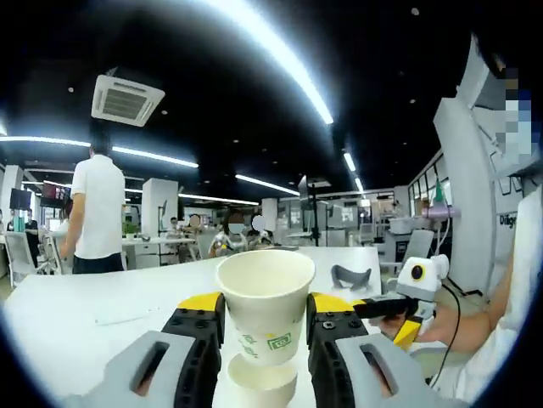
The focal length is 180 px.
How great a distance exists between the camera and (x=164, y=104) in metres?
1.852

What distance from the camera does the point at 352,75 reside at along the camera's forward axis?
153.3cm

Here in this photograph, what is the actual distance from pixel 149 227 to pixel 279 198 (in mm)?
3887

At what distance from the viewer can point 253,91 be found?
192.8 cm

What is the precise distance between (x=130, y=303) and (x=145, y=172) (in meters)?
4.977

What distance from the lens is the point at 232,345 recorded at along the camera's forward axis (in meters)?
0.318

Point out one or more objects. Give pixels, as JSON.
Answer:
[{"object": "single white paper cup", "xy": [263, 309]}, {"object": "table", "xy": [102, 297]}]

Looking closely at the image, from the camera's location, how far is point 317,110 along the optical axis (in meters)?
2.181

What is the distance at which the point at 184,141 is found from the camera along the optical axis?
9.606 ft

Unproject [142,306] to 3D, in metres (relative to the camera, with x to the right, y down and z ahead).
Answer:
(-0.419, 0.307, 0.420)

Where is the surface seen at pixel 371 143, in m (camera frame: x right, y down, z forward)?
(2.181, -1.485, 3.201)

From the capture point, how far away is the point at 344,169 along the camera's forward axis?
16.005ft

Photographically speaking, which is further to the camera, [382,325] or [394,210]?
[394,210]

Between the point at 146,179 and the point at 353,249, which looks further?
the point at 146,179

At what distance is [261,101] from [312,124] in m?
1.021

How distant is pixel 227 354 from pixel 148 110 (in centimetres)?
254.5

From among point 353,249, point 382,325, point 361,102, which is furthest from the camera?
point 361,102

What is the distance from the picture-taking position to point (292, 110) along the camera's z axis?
237.7 centimetres
